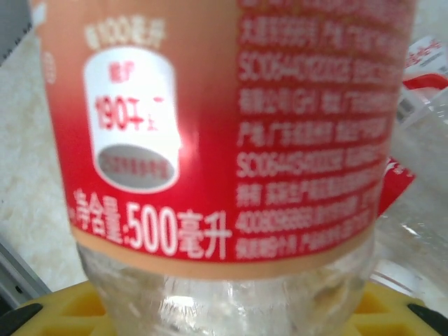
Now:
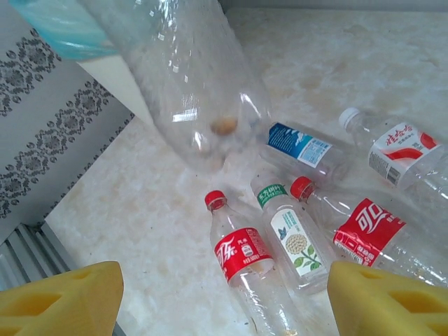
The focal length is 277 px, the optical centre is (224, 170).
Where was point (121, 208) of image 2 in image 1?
[39, 141]
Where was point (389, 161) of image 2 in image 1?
[403, 91]
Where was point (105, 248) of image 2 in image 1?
[22, 193]
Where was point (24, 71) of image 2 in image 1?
out of view
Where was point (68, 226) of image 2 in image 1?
out of view
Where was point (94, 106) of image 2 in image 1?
out of view
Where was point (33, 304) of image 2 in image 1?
on the gripper
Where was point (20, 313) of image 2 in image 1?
on the gripper
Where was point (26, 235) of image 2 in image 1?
out of view
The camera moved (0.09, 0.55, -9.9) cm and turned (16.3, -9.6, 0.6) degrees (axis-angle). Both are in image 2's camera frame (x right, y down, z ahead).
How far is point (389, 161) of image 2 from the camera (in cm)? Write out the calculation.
Match in image 1: (403, 91)
Lens distortion: small
Corrected for the turn = (403, 91) rotated by (-16.3, 9.6, -0.6) degrees = (467, 165)
Disparity in x = 467 - 389 = 78 px
Pixels from centre = 467 - 224 = 243 px
Depth = (focal length × move right - pixels from centre × move ahead) / disparity = (277 × 0.09 - 243 × (-9.9)) / 78 = (24.93 - (-2405.7)) / 78 = 2430.63 / 78 = 31.2 cm
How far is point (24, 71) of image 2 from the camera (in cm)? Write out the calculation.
Match in image 1: out of view, so can't triangulate
Depth by eye ≈ 52.6 cm
